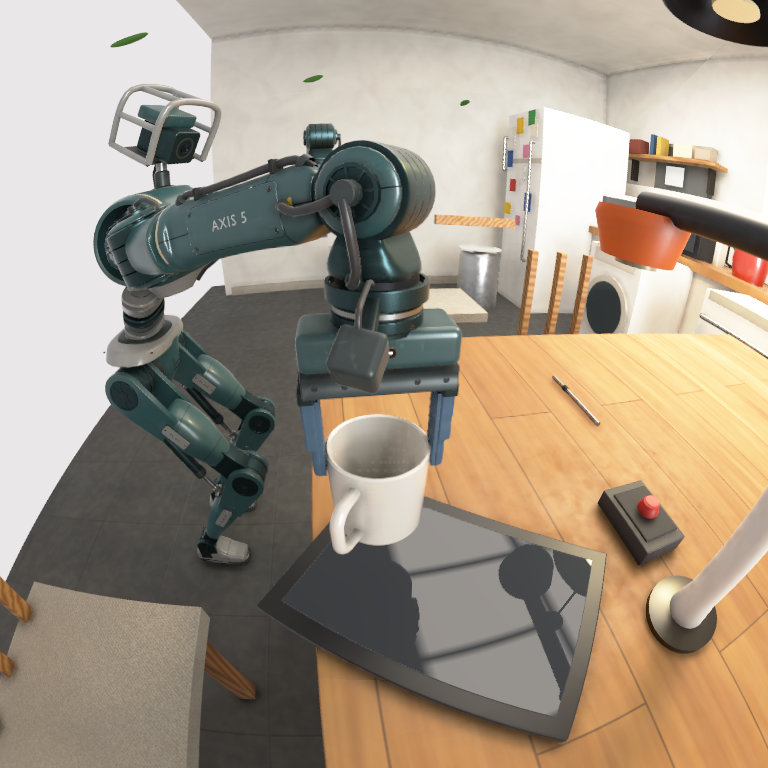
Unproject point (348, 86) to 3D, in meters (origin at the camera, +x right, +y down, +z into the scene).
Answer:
(-0.359, -3.011, 2.981)

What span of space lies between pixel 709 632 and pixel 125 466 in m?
2.120

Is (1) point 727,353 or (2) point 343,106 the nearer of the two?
(1) point 727,353

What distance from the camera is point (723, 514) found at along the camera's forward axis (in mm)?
409

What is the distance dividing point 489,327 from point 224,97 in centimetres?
351.2

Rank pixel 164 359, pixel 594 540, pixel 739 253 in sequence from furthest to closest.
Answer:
1. pixel 739 253
2. pixel 164 359
3. pixel 594 540

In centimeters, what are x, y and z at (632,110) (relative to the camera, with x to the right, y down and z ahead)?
(285.0, -313.6, 284.7)

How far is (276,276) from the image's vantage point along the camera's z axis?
3.926 m

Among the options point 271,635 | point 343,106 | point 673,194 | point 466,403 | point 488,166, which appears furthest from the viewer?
point 488,166

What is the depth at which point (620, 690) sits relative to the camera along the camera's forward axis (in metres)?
0.238

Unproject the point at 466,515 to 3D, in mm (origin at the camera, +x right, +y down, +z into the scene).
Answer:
(105, 167, 451)

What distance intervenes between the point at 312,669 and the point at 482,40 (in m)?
5.110

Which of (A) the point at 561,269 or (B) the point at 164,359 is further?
(A) the point at 561,269

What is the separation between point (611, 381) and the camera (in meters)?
0.775

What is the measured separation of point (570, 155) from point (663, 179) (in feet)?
3.824

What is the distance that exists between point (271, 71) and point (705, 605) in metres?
4.475

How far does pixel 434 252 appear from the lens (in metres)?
4.044

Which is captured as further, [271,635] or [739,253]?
[739,253]

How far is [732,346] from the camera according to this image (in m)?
1.016

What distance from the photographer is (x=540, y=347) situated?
36.43 inches

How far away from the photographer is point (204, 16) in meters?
1.900

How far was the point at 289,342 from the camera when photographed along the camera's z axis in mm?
2779

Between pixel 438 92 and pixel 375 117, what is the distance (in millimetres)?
743
